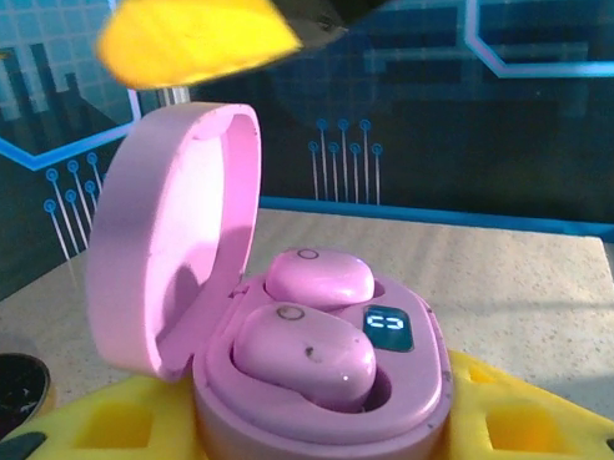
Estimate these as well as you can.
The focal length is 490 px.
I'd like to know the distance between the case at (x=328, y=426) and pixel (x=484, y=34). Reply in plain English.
Roughly 69.0 cm in a straight line.
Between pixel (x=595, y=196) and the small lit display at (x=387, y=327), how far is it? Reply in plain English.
I'd say 71.4 cm.
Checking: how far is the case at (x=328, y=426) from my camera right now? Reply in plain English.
5.9 cm or so.
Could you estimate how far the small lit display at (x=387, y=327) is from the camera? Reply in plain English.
Its depth is about 8.2 cm.
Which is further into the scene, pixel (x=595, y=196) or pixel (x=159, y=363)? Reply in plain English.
The farther one is pixel (x=595, y=196).
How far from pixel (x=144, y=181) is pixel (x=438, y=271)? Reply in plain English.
About 56.9 cm, straight-line.
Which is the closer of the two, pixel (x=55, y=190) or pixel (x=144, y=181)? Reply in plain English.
The nearer one is pixel (x=144, y=181).
